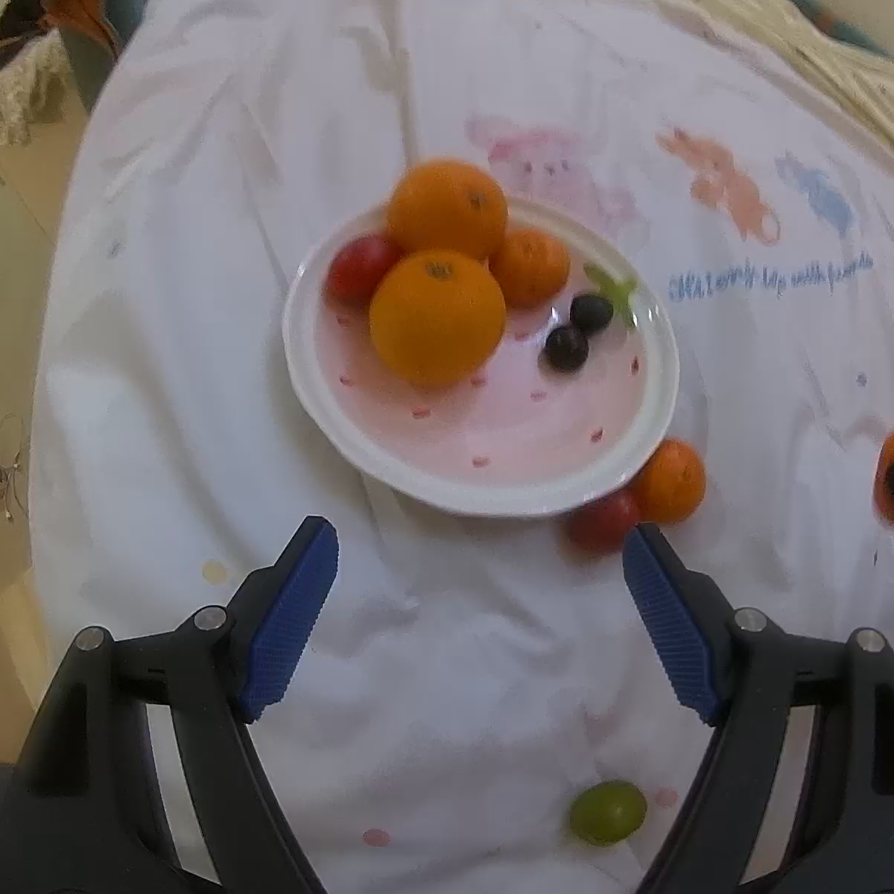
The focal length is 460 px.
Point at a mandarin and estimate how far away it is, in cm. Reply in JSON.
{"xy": [530, 266], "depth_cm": 23.1}
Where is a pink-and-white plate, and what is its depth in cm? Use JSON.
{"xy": [514, 450], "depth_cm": 21.1}
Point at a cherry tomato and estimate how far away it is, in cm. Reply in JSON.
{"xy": [600, 520], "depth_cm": 18.3}
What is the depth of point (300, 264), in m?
0.223
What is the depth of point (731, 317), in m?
0.258
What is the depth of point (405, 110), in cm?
28.2
